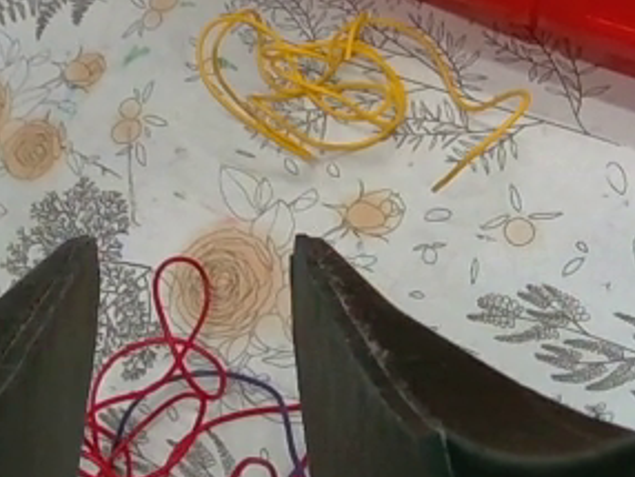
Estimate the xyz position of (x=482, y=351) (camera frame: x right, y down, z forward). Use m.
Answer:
(0.048, 0.033, 0.273)

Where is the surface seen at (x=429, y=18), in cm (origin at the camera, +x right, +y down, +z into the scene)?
(4.0, -8.0, 31.7)

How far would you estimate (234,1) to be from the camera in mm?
342

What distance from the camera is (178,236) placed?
31.2cm

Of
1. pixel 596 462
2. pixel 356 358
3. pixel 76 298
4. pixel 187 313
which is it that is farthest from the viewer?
pixel 187 313

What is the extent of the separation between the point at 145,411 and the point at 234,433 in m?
0.032

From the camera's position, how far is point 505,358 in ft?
0.889

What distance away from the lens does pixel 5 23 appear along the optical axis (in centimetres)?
37.2

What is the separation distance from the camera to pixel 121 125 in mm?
336

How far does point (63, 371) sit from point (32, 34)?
29.4cm

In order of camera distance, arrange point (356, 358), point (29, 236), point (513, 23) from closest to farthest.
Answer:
point (356, 358) < point (513, 23) < point (29, 236)

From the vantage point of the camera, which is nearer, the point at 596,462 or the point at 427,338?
the point at 596,462

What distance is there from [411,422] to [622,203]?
222 millimetres

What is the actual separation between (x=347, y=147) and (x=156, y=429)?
115 millimetres

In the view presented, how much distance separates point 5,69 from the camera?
362mm

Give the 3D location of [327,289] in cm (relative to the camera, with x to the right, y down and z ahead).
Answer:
(0.1, 0.6, 11.6)

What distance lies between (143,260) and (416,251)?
9.7cm

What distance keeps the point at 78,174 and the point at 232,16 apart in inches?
3.43

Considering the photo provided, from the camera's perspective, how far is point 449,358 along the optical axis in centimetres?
9.6

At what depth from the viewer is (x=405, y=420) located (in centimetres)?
7.6

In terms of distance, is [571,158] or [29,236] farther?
[29,236]

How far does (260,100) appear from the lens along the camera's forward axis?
1.060 feet

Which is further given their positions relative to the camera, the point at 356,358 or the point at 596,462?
the point at 356,358
